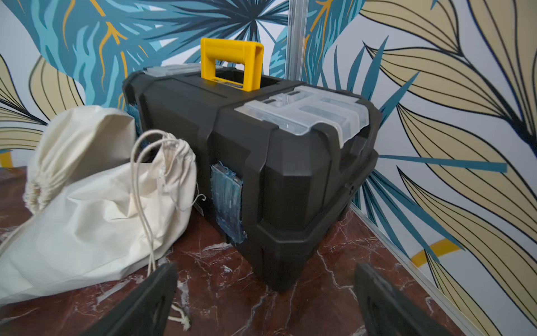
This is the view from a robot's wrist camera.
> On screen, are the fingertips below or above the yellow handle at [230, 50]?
Below
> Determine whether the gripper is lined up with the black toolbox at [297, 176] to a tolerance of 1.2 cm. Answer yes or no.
No
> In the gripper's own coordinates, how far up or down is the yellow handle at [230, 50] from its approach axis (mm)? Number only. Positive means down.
-103
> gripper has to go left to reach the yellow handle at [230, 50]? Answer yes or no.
Yes
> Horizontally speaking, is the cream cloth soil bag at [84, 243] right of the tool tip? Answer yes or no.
No
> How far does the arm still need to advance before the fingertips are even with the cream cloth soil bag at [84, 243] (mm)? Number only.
76
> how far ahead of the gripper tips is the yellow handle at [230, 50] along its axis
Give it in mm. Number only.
233
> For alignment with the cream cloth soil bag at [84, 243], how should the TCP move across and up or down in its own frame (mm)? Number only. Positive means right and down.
(-186, 66)
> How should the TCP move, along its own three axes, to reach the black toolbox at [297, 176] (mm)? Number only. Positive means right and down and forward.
(23, -21, 54)
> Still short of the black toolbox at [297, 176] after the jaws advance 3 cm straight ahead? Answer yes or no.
Yes
